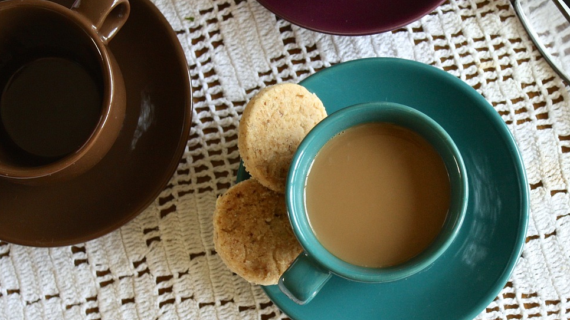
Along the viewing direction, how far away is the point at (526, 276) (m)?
0.353 m
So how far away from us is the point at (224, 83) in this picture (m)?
0.348 m
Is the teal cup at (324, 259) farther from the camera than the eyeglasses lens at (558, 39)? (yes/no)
no
